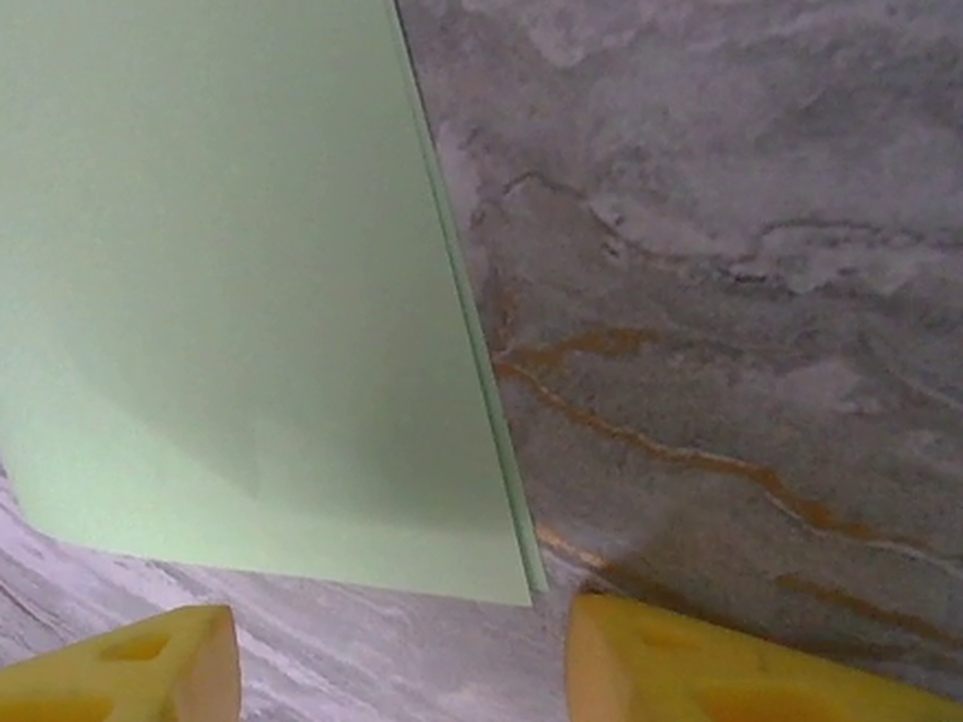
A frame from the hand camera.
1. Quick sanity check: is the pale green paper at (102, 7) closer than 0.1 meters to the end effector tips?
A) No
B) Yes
B
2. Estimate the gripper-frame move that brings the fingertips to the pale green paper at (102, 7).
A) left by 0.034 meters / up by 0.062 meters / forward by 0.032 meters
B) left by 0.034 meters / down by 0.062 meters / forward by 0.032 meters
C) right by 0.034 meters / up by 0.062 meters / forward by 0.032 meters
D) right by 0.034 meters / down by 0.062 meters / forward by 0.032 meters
A
